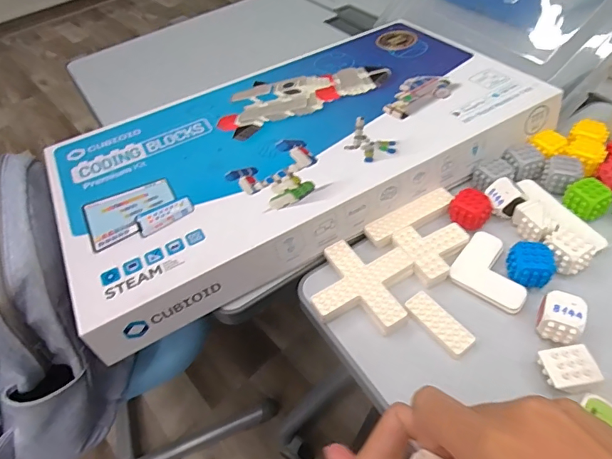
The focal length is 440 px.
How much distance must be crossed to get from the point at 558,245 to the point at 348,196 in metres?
0.196

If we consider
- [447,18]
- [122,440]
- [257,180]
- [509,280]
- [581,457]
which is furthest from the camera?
[122,440]

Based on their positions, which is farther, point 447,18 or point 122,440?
point 122,440

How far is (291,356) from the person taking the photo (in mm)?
1067

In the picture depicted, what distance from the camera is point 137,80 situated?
86.6cm

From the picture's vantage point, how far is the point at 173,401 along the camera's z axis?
0.993m

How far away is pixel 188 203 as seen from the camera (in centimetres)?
45.3

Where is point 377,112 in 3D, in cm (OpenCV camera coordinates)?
(8.5, -14.0, 51.9)

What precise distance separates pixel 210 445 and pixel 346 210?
28.75 inches

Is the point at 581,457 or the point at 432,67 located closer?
the point at 581,457

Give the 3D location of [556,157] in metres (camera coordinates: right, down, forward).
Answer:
(0.275, -0.080, 0.477)

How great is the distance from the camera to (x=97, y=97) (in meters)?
0.821

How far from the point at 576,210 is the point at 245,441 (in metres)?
0.792

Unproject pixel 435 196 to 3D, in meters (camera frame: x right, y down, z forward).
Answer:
(0.141, -0.036, 0.475)

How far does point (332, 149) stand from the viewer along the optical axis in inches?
18.99

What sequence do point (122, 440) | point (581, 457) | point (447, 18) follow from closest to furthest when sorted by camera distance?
point (581, 457) → point (447, 18) → point (122, 440)

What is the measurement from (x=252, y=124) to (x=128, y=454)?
2.468 ft

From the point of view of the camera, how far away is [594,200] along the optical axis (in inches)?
17.03

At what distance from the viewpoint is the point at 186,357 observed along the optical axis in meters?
0.720

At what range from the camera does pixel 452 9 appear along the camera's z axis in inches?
28.19

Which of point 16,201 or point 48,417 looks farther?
point 48,417

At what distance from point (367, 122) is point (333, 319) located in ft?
0.773

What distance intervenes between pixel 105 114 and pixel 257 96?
425 mm
